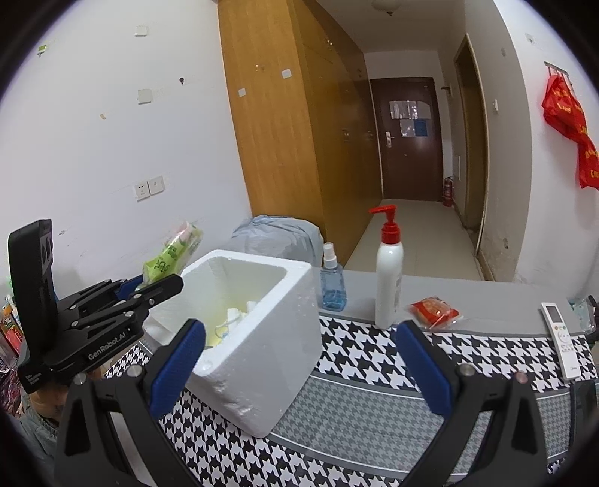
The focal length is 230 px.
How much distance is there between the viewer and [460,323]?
31.4cm

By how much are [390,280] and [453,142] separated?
3.437 m

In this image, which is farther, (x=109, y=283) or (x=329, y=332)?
(x=329, y=332)

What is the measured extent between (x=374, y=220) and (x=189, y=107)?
2426 millimetres

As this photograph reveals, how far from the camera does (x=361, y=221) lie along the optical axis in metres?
2.364

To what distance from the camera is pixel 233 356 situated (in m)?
0.163

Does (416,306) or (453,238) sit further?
(453,238)

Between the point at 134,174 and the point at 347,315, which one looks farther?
the point at 134,174

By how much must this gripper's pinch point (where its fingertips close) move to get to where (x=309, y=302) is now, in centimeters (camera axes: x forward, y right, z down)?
(13.7, 1.0, 2.0)

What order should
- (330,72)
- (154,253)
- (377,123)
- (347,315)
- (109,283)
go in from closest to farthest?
1. (109,283)
2. (347,315)
3. (154,253)
4. (330,72)
5. (377,123)

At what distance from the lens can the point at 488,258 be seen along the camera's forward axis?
1379mm

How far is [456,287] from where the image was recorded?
0.395 metres

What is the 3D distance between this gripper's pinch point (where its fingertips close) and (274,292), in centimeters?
10.1

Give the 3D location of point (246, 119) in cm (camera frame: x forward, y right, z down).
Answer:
(136.1, -36.6, -93.6)

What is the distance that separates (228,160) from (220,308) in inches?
54.00

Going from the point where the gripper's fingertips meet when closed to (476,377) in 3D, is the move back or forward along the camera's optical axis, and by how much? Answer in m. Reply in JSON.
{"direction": "back", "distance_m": 0.074}

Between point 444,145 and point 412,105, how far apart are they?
2.551 ft

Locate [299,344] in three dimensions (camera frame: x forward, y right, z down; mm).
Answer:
(257, 0, 105)

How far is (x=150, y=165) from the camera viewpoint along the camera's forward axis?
951mm

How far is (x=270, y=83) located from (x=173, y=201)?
3.106ft

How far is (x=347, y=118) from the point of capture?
1.807 meters

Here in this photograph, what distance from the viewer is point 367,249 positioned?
219.2 cm

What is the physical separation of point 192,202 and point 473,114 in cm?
274.8

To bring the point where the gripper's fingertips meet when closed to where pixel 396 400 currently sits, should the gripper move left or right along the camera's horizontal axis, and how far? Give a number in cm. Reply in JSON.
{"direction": "right", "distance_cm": 12.4}

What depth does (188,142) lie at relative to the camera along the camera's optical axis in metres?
1.137

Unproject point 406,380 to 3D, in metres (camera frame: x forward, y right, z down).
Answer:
(0.258, 0.147, 0.172)

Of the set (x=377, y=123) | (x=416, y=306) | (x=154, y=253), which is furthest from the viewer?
(x=377, y=123)
